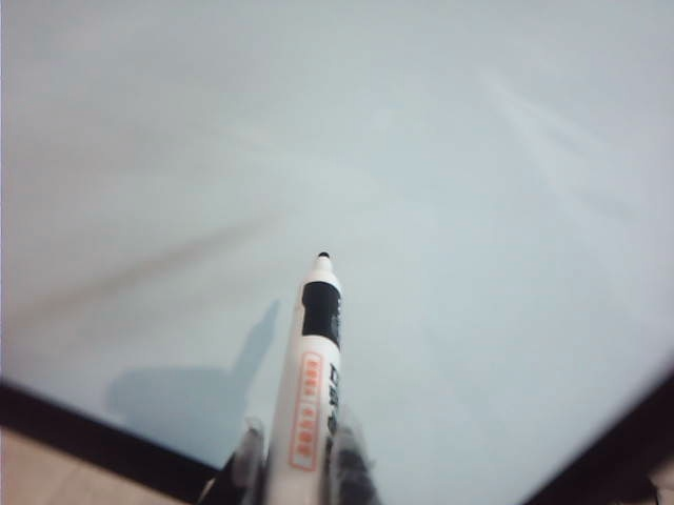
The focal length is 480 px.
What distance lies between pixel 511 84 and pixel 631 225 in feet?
0.306

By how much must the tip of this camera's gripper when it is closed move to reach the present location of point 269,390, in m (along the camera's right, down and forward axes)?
(-0.044, 0.063, 0.247)

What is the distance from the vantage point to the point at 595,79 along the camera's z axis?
20.4 cm

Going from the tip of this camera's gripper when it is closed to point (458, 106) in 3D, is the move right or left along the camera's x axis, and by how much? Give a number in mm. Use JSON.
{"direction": "right", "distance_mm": 61}

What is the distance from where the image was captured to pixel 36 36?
23.1 centimetres

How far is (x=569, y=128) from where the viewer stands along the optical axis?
0.216 m

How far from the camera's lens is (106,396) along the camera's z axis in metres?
0.376

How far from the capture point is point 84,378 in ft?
1.207

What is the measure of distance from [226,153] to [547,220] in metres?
0.166

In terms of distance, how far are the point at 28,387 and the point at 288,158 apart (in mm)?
308

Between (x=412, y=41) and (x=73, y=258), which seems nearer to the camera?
(x=412, y=41)

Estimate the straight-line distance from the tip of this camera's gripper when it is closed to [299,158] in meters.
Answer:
0.171

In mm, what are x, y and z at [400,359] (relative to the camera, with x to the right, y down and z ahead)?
(37, 69, 304)

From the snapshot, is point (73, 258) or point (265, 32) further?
point (73, 258)

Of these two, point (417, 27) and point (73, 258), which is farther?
point (73, 258)

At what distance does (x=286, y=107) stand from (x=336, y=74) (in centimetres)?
2.9

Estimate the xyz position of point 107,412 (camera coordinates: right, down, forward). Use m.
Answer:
(-0.189, 0.130, 0.387)

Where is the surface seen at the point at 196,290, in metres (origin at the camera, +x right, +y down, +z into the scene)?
(-0.093, 0.025, 0.303)

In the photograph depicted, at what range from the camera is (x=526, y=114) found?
0.708 feet

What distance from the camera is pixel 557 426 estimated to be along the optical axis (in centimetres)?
31.1

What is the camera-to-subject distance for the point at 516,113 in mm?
216

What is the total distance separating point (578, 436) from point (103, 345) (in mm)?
330

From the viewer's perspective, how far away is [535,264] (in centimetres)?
25.4

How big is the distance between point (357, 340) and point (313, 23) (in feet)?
0.600

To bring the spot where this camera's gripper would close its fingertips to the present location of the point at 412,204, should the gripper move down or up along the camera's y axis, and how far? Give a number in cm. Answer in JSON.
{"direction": "up", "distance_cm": 6.1}
